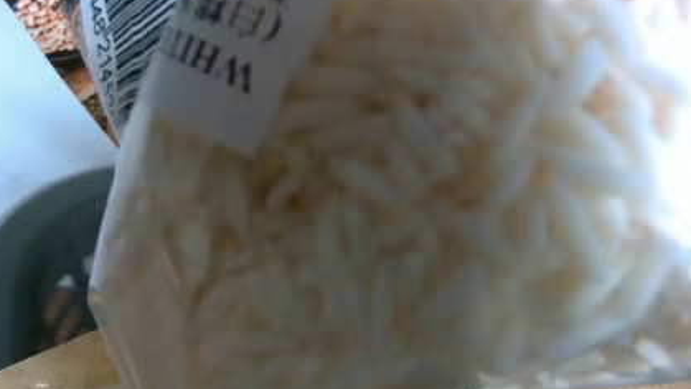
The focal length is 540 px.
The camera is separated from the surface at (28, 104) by 36.6 centimetres.
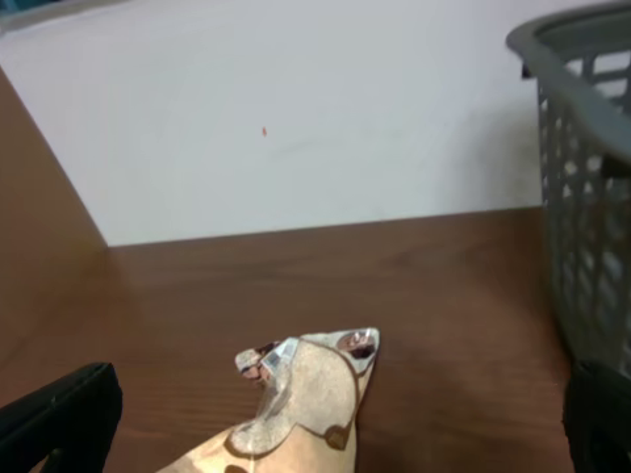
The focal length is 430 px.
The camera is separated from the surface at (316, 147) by 59.3 centimetres.
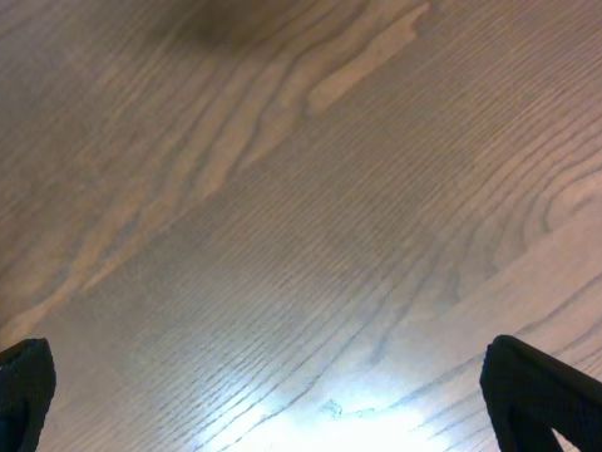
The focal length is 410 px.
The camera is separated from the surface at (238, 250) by 30.9 centimetres.
